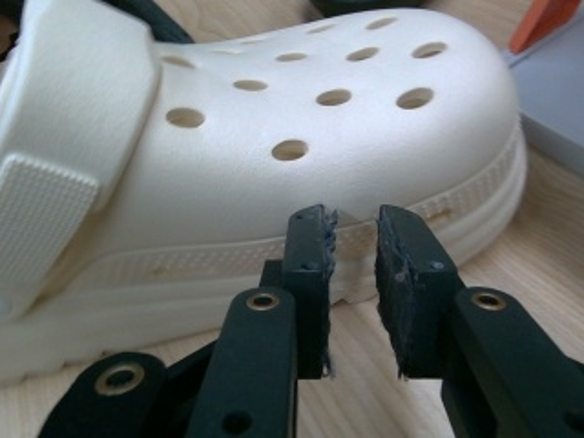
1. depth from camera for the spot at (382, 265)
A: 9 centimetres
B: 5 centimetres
A
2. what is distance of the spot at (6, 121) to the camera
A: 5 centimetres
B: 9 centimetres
B
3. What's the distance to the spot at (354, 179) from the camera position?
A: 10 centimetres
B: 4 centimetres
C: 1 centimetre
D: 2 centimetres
A
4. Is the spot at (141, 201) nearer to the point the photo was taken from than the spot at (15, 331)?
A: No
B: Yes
B
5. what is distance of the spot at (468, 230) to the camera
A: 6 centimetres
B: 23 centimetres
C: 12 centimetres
C
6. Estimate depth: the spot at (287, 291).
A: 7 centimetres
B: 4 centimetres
A
